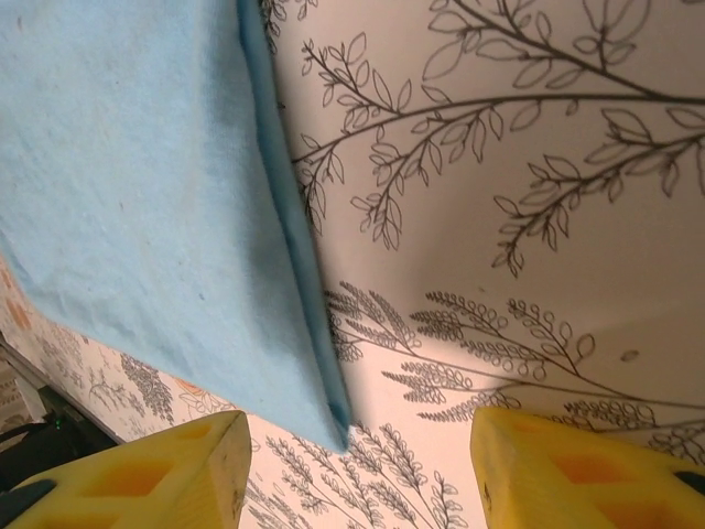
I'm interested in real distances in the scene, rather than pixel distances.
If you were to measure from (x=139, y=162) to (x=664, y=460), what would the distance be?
0.161 metres

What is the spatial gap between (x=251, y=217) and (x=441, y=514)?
0.096 meters

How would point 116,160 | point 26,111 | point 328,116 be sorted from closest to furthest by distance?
point 328,116 → point 116,160 → point 26,111

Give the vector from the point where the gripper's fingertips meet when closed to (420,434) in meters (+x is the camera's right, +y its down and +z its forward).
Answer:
(0.016, 0.009, 0.019)

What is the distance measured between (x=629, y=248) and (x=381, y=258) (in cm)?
4.9

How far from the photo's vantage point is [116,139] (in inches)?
6.01

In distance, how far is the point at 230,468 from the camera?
81mm

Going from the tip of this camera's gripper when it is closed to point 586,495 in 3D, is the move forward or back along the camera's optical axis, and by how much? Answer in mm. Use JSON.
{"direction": "back", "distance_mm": 35}

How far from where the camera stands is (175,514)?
5.8 cm

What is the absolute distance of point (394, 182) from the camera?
8.9cm

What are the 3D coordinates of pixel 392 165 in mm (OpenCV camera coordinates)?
(8, -20, 88)

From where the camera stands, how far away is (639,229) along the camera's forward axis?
6.4 centimetres

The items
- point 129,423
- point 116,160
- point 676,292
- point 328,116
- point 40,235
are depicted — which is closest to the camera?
point 676,292

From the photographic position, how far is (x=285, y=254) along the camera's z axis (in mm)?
113

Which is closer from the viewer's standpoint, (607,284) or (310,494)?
(607,284)

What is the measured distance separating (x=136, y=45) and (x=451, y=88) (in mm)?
99

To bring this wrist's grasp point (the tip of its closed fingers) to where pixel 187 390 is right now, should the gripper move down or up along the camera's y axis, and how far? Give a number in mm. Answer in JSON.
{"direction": "down", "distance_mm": 25}

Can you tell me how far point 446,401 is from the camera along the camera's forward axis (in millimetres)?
103

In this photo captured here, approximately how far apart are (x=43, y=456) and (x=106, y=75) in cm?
38.1

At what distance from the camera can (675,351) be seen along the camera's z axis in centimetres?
6.7

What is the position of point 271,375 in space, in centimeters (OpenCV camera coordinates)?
(-2.6, 3.5, 13.4)

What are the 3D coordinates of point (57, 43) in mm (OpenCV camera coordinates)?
(-107, -79, 153)

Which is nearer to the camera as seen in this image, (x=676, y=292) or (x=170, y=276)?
(x=676, y=292)

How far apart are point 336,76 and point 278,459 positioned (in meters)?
0.144

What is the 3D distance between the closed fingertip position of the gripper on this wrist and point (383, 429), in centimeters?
3.1

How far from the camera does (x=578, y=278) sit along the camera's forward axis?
0.239ft
